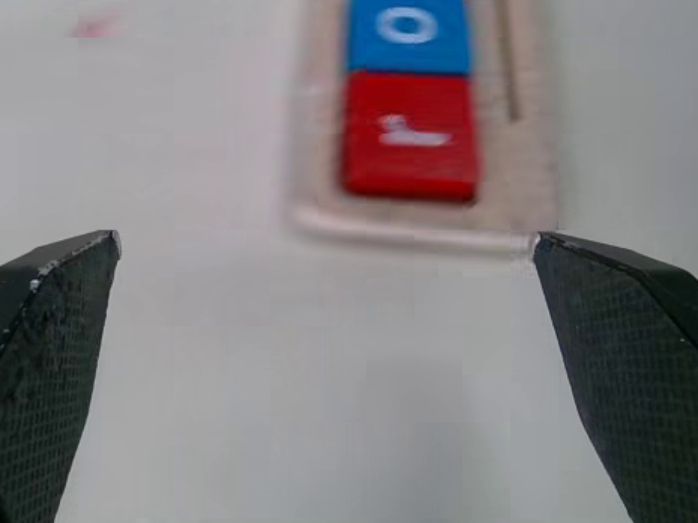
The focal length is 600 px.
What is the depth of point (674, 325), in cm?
6.7
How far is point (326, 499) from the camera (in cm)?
11.0
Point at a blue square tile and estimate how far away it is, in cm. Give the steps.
Position in the image: (409, 29)
Endpoints: (350, 29), (467, 29)
Size in the image = 467 − 350 = 117 px
True size ≈ 3.1 cm
Depth = focal length × true size / size in the image = 600 × 3.1 / 117 = 15.9 cm
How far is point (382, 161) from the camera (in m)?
0.14
